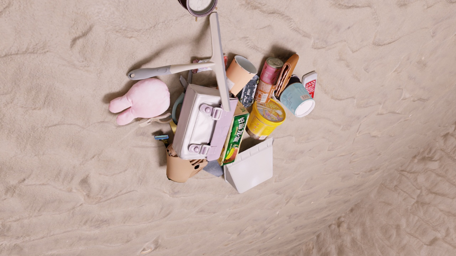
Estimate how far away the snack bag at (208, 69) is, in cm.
89.7
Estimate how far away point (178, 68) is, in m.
0.782
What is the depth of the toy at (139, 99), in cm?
86.4
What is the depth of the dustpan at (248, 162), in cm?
134.7
